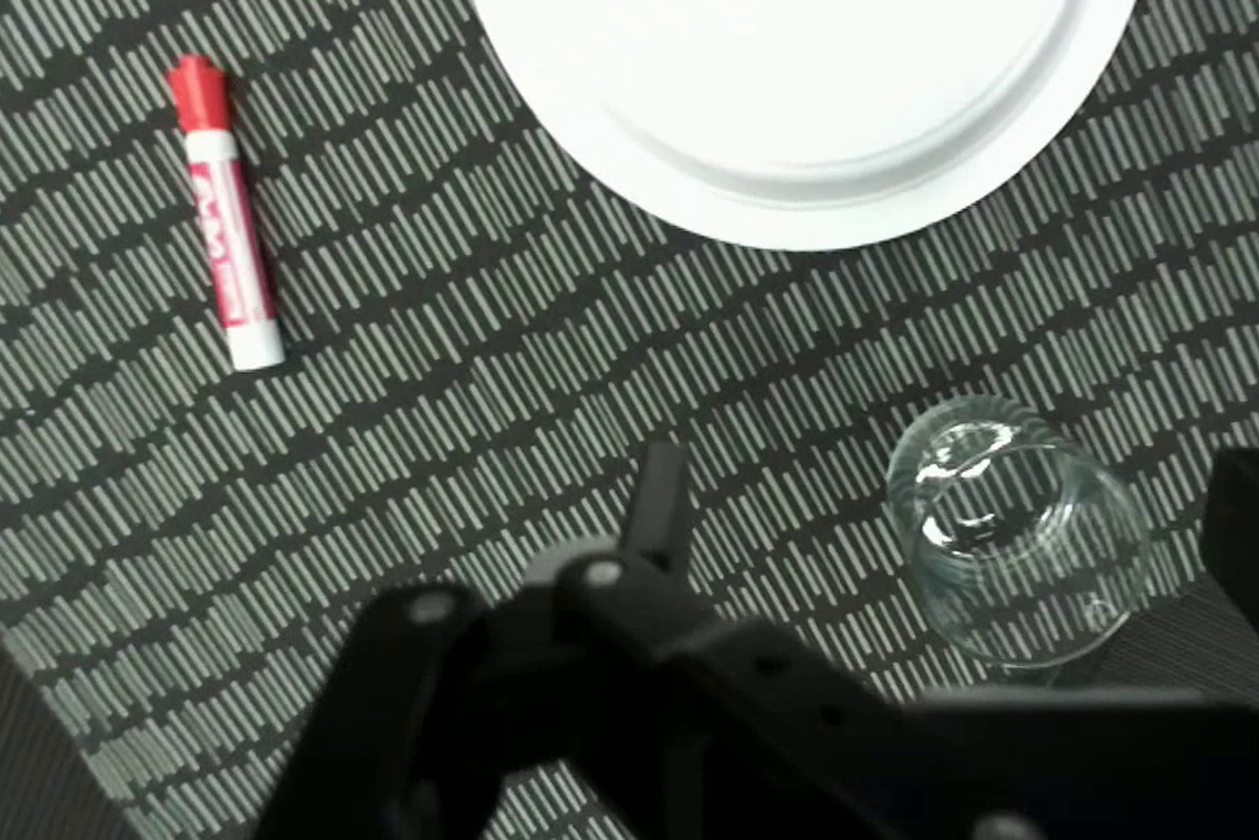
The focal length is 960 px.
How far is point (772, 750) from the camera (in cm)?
8.2
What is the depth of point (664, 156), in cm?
37.8
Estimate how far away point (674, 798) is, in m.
0.099
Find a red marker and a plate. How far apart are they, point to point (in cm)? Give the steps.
Red marker: pixel (229, 226), depth ≈ 37.1 cm
Plate: pixel (809, 42), depth ≈ 37.1 cm
Gap across the image ≈ 23.5 cm
Depth gap = 37.1 - 37.1 = 0.0 cm
Straight-line distance = √(gap across the image² + depth gap²) = √(23.5² + 0.0²) = 23.5 cm
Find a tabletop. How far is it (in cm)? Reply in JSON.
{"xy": [442, 293], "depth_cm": 39.0}
